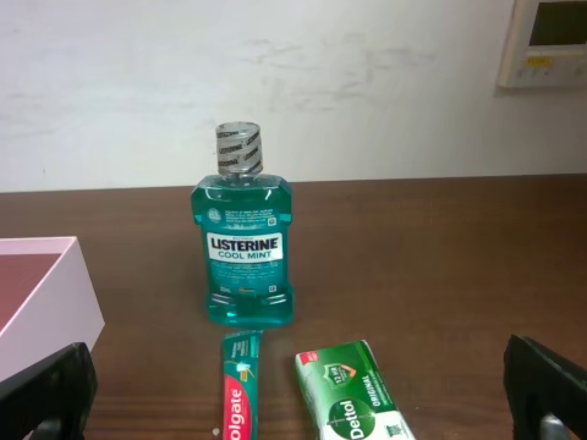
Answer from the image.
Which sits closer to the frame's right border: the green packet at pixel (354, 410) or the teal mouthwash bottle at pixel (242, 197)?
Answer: The green packet.
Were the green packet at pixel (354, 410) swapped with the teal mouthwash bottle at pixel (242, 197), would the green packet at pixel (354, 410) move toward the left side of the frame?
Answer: Yes.
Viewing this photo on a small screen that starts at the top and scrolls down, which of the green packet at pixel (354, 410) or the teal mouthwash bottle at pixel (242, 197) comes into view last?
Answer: The green packet.
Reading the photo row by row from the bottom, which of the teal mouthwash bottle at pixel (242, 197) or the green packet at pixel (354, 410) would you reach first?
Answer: The green packet.
